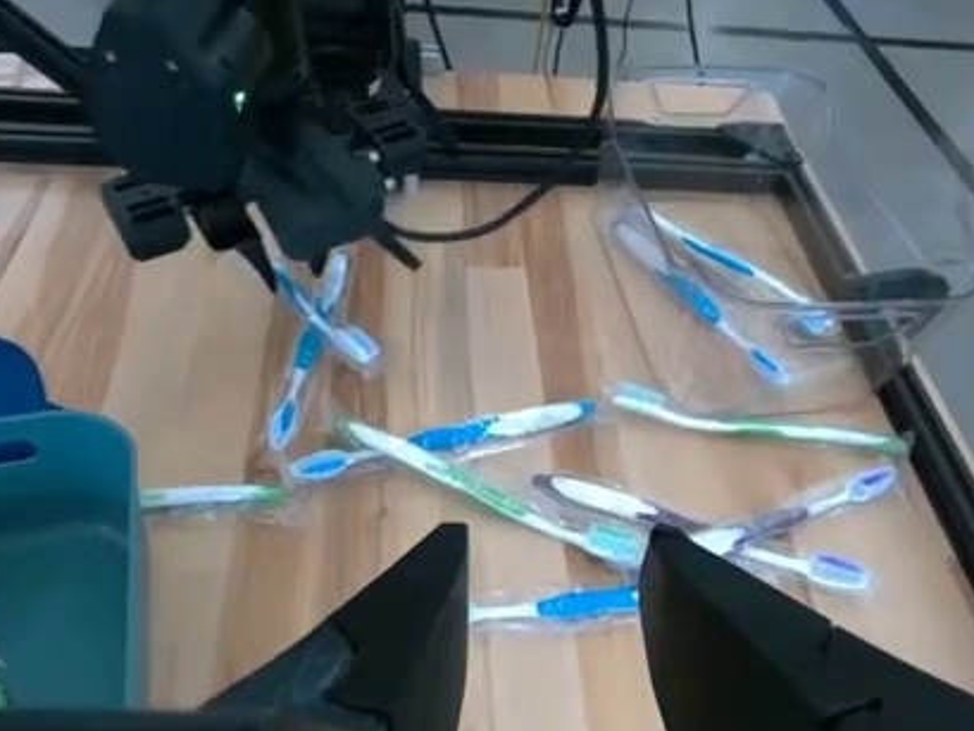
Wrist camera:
| the teal tray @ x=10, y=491 left/right of gripper | Left. |
| the teal tray along-axis offset from fingertips | 23.7 cm. |
